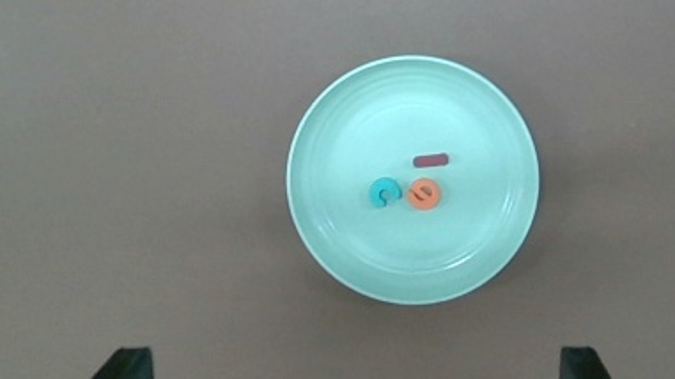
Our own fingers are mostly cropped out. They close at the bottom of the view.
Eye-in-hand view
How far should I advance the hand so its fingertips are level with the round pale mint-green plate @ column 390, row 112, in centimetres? 39.0
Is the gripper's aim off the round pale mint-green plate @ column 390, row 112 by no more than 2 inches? Yes
